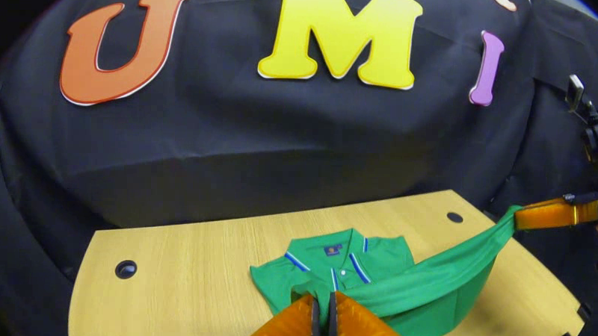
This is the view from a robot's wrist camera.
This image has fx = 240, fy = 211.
Depth check: which is nearer the camera, pixel (x=330, y=264) or pixel (x=271, y=305)?
Answer: Pixel (x=271, y=305) is nearer the lens.
Between pixel (x=168, y=308) and pixel (x=176, y=101), what's closest to the camera?
Answer: Pixel (x=168, y=308) is the nearer one.
How far away does pixel (x=239, y=256) sit from the point where this was shot?
Answer: About 422 mm from the camera.
How much distance separates the camera from pixel (x=194, y=45)?
Answer: About 343 mm.
Report the depth value at pixel (x=495, y=168).
Answer: It's about 626 mm away.
